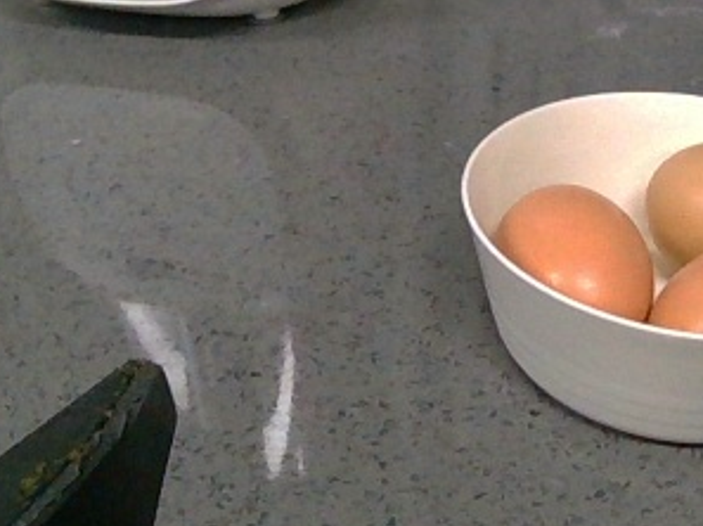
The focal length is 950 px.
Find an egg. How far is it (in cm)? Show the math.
Pixel: (562, 233)
Edge pixels: (511, 209), (653, 280)
Apparent size = √((653 − 511)² + (280 − 209)²) = 159 px
True size ≈ 4.2 cm
Distance from the camera = focal length × true size ÷ apparent size = 950 × 4.2 ÷ 159 = 25.1 cm
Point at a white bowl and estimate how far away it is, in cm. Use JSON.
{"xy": [645, 380], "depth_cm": 21.5}
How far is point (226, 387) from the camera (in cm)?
25.1
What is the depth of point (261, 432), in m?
0.24
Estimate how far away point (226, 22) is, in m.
0.47
